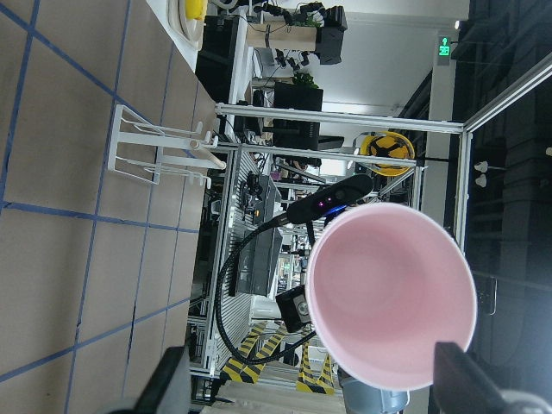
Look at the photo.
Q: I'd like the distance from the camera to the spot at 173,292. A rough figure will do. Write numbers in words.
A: forty-nine inches
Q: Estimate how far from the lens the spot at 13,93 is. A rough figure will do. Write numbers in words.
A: twenty-one inches
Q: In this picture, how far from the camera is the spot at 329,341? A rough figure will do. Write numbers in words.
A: seven inches
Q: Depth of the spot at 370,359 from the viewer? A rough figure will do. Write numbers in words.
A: eight inches
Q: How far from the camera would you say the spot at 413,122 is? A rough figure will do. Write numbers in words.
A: fifty-eight inches
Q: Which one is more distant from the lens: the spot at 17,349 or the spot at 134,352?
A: the spot at 134,352
